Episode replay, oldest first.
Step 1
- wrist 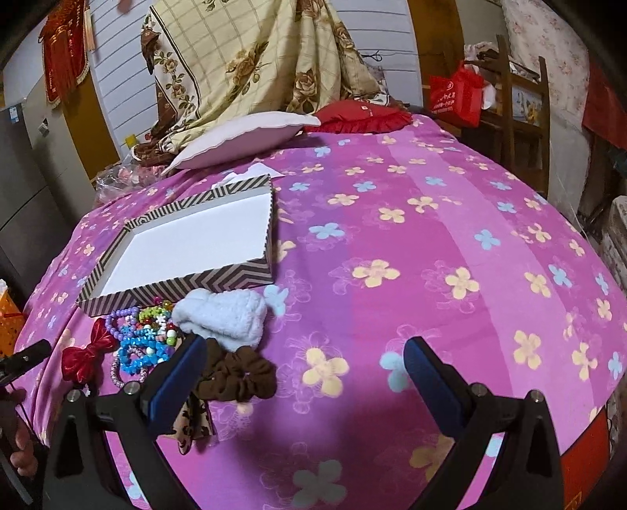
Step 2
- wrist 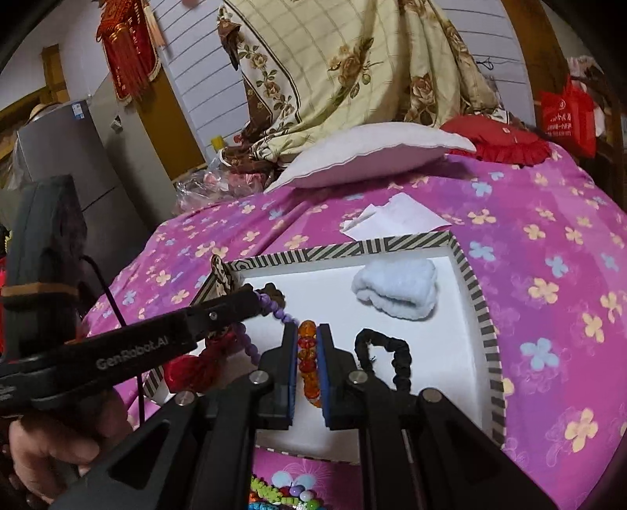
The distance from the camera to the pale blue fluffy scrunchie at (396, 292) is 20 centimeters.
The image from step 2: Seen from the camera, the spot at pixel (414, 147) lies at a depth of 36 centimeters.
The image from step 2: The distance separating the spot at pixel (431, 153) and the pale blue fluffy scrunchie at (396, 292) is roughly 34 centimeters.
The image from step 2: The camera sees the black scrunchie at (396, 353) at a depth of 18 centimeters.
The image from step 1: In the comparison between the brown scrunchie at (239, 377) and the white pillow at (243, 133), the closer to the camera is the brown scrunchie.
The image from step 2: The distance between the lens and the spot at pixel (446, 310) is 20 centimeters.
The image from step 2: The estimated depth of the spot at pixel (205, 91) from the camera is 93 centimeters.
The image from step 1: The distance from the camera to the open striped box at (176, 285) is 23 centimeters.
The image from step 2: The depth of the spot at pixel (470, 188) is 34 centimeters.
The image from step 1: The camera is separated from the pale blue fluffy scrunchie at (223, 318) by 18 centimeters.
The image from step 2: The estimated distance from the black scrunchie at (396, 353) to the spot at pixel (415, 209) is 26 centimeters.
